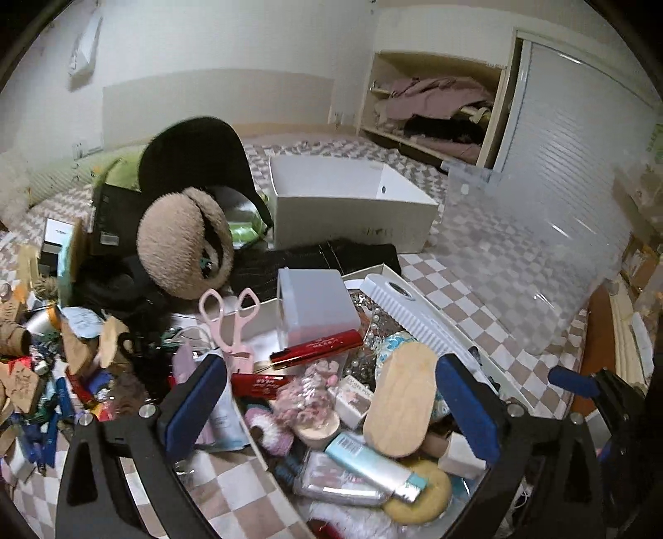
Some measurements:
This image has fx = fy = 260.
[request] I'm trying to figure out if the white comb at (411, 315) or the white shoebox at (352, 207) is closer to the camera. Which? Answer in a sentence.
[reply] The white comb is closer to the camera.
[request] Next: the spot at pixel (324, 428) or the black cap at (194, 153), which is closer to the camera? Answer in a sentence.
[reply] The spot at pixel (324, 428) is in front.
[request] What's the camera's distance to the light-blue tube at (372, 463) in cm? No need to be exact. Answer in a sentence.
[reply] It's about 15cm away.
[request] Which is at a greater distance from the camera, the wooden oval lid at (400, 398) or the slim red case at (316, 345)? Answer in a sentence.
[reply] My answer is the slim red case.
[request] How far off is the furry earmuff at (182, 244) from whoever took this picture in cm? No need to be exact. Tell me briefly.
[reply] Depth: 27cm.
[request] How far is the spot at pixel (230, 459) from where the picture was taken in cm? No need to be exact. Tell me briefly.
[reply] Close to 19cm.
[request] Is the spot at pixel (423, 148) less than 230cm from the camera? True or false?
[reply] True
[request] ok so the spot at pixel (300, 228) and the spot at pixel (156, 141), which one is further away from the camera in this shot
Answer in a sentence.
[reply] The spot at pixel (300, 228), it's more distant.
